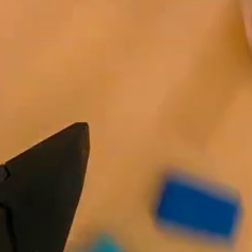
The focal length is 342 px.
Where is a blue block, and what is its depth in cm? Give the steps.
Location: (197, 208)
Edge pixels: (190, 235), (206, 183)
Span in the image = √((206 - 190)² + (235 - 183)²) = 54 px
True span ≈ 4.0 cm
Depth = focal length · true span / span in the image = 342 · 4.0 / 54 = 25.3 cm
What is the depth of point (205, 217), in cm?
26.0
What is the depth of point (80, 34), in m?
0.245
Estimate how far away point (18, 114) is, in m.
0.223
